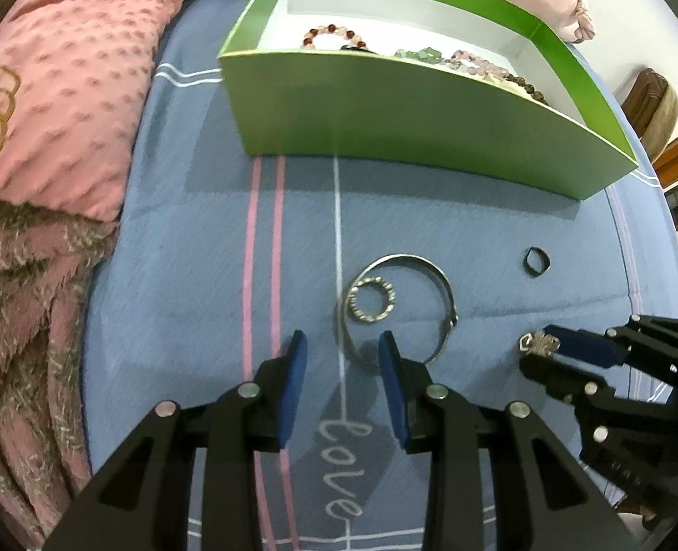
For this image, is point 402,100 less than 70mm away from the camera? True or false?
False.

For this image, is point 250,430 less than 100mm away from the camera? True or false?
True.

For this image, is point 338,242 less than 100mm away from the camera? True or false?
False.

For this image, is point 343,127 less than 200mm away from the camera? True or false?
True.

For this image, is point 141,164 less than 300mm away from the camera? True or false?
True.

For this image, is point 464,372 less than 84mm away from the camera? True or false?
False.

